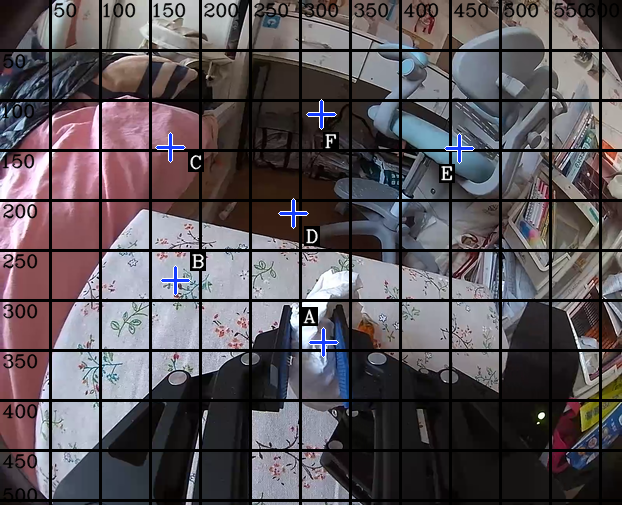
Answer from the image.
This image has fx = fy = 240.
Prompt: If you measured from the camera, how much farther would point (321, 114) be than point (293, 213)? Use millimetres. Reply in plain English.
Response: Seen from the camera, point (321, 114) lies further off than point (293, 213) by about 232mm.

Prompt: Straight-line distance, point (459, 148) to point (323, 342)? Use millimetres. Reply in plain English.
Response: A straight line from point (459, 148) to point (323, 342) would be 580mm long.

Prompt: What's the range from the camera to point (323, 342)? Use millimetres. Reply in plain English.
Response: The estimated depth of point (323, 342) from the camera is 98mm.

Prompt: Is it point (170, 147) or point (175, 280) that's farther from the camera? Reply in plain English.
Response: Given point (170, 147) and point (175, 280), the farther one from the lens is point (170, 147).

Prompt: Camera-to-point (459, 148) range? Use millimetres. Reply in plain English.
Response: Seen from the camera, point (459, 148) lies at a depth of 455mm.

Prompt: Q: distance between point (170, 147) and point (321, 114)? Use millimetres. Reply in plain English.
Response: The distance of point (170, 147) from point (321, 114) is about 1211mm.

